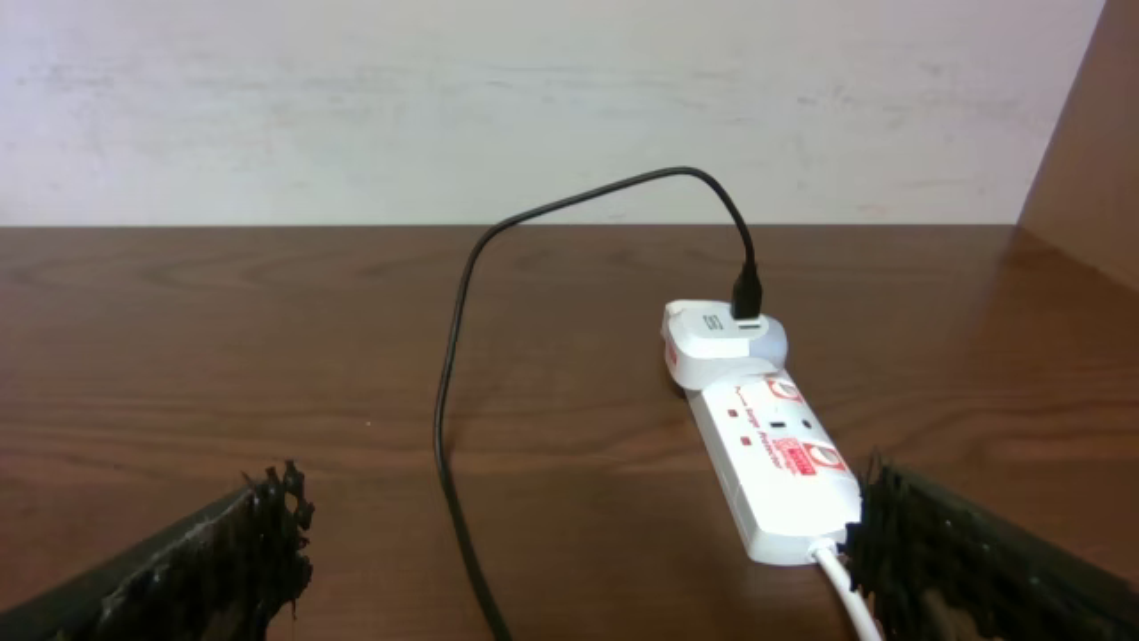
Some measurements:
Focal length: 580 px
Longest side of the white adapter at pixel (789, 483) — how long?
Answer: 6.0 in
